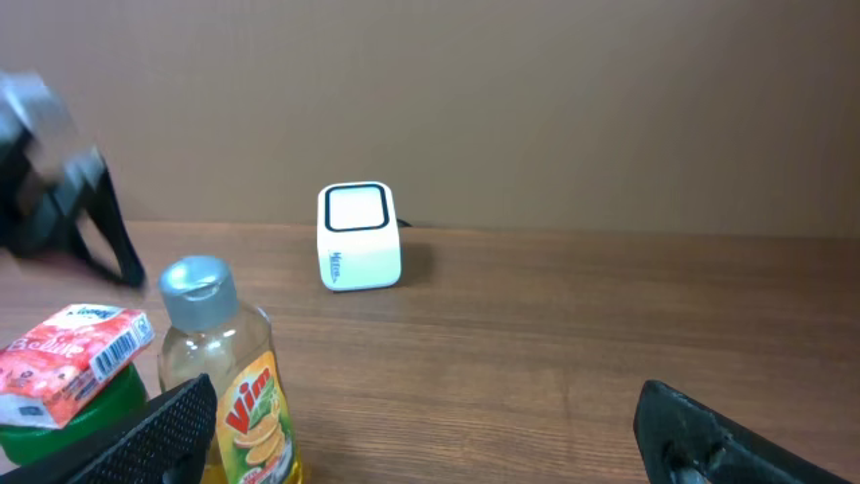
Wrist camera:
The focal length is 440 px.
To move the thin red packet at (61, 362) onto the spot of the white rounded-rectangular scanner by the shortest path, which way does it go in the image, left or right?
Right.

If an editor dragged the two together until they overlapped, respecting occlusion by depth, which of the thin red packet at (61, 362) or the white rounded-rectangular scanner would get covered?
The white rounded-rectangular scanner.

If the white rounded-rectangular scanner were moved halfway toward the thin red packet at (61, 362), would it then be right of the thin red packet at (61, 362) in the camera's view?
Yes.

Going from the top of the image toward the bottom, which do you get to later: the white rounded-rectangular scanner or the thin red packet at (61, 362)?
The thin red packet.

